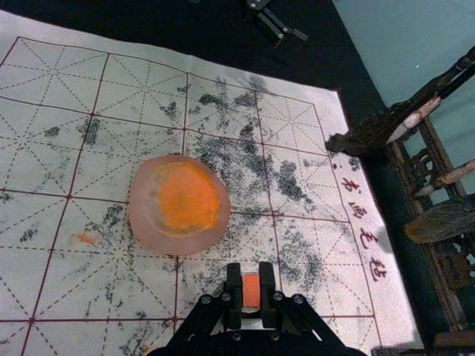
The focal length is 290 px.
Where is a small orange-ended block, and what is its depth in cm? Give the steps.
Location: (251, 285)
Endpoints: (251, 273), (251, 307)
Apparent size = 307 - 273 = 34 px
Physical size ≈ 1.7 cm
Distance = focal length * physical size / apparent size = 290 * 1.7 / 34 = 14.5 cm
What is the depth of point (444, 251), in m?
0.273
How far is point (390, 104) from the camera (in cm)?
51.1
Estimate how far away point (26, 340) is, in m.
0.198
